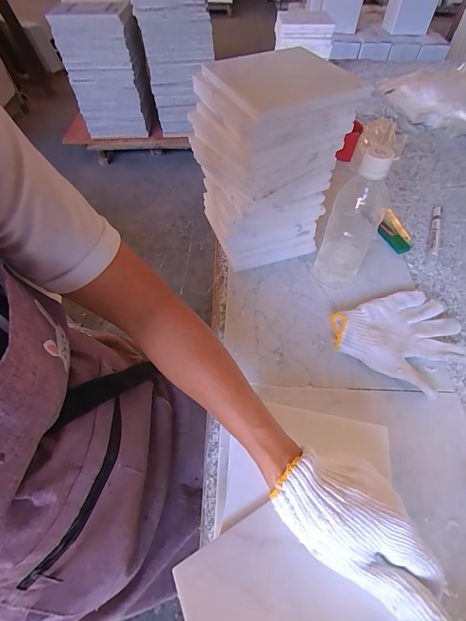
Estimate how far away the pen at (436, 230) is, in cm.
54.0
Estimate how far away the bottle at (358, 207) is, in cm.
38.9
